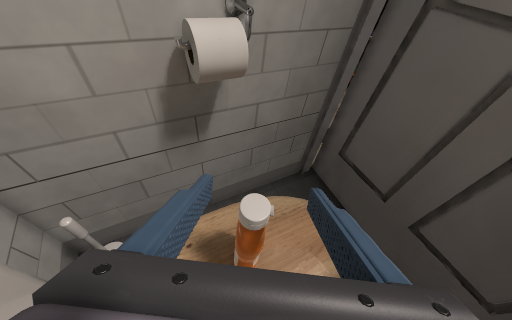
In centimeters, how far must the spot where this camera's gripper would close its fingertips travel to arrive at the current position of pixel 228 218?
25.2

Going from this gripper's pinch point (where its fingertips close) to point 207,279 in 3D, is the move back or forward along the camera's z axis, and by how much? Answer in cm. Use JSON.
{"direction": "back", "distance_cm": 14.1}

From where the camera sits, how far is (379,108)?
28.09 inches

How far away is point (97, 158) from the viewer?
21.15 inches

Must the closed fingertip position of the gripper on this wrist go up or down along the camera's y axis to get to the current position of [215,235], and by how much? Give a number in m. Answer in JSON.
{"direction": "down", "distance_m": 0.115}

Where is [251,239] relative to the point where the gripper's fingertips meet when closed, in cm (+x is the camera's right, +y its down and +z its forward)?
(-1.0, 6.9, 5.7)

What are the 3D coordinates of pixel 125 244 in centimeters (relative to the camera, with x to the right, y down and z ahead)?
(-5.7, 3.7, 9.1)

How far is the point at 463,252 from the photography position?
0.594 meters

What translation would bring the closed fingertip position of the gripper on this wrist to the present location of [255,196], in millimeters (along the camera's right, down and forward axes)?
(-5, 13, 51)

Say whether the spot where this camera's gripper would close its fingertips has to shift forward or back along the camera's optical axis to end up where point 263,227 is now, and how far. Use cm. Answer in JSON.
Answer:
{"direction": "forward", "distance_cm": 5.8}

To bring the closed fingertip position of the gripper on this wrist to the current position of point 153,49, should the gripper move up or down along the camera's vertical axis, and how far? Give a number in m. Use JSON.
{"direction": "up", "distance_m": 0.259}

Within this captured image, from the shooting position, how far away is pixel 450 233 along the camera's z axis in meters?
0.612

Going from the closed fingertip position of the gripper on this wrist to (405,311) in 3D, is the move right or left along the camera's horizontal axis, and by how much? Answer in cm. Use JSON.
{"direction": "right", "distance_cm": 4.1}

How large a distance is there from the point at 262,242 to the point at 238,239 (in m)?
0.032

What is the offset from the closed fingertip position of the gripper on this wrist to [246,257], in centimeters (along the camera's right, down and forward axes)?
(-1.8, 10.2, 7.8)

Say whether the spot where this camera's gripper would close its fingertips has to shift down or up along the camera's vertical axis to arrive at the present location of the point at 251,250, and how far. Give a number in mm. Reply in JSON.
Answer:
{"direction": "down", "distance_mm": 86}

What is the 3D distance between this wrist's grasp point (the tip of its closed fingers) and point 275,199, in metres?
0.281

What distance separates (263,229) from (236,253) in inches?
3.32

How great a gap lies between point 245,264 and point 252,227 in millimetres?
109

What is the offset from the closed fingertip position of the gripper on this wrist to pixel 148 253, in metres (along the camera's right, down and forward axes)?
(-0.051, 0.008, -0.117)
